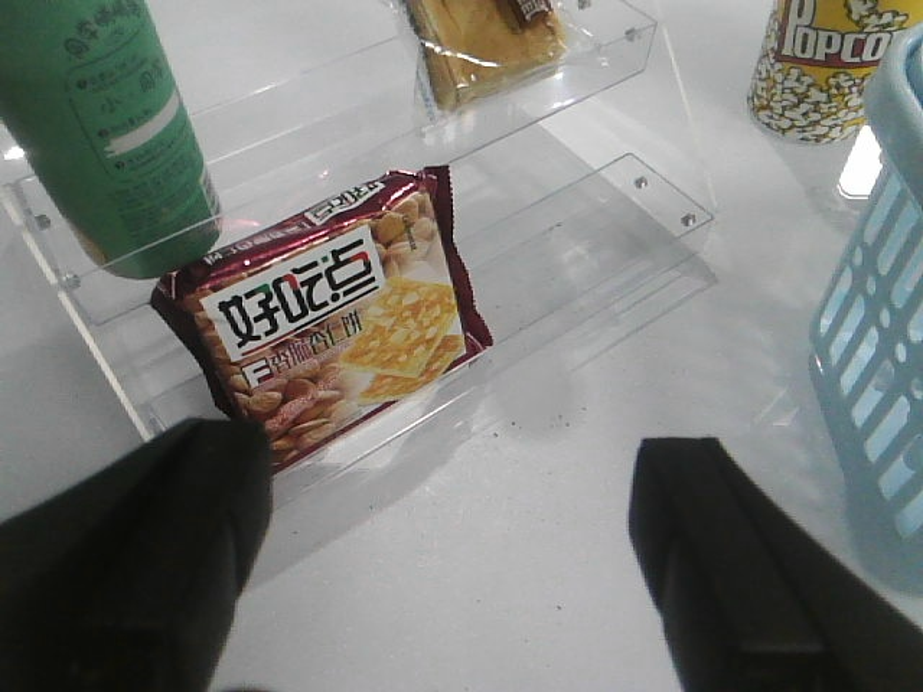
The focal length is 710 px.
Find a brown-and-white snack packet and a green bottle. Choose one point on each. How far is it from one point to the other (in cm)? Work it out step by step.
Brown-and-white snack packet: pixel (325, 325), depth ≈ 33.1 cm
Green bottle: pixel (108, 130), depth ≈ 27.0 cm
Difference in the image plane ≈ 10.2 cm
Depth difference = 33.1 - 27.0 = 6.1 cm
Straight-line distance = √(difference in the image plane² + depth difference²) = √(10.2² + 6.1²) = 11.9 cm
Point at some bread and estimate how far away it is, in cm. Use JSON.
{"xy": [476, 43], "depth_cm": 36.5}
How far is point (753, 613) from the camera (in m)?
0.073
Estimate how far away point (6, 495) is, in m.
0.376
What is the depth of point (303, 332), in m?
0.327
